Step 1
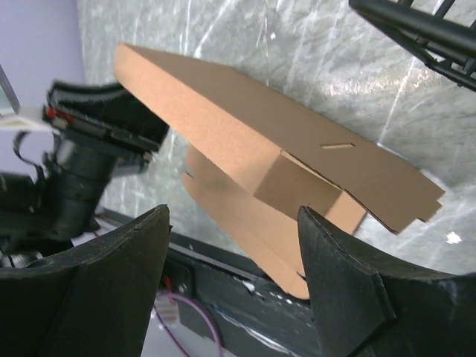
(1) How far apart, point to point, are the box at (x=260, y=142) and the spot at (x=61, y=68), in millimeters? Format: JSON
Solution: {"answer_mm": 660}
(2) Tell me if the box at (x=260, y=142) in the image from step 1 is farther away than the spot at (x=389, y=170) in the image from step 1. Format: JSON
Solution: {"answer": false}
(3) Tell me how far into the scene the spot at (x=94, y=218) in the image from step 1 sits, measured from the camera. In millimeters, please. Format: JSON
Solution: {"answer_mm": 314}
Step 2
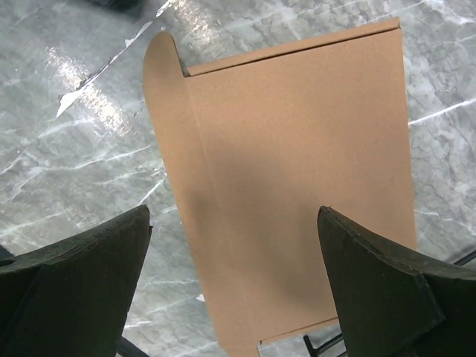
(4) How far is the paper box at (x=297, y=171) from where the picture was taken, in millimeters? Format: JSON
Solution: {"answer_mm": 188}
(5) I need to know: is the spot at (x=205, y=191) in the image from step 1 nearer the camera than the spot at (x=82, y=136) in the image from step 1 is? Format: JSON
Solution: {"answer": false}
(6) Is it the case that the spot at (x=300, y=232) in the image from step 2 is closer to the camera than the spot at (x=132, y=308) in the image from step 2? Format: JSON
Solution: {"answer": true}
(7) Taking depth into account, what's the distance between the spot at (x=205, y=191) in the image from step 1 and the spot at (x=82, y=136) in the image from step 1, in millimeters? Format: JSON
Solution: {"answer_mm": 186}
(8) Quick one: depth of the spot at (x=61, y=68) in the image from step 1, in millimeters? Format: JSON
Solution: {"answer_mm": 633}
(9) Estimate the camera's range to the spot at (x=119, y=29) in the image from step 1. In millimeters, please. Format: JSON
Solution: {"answer_mm": 509}
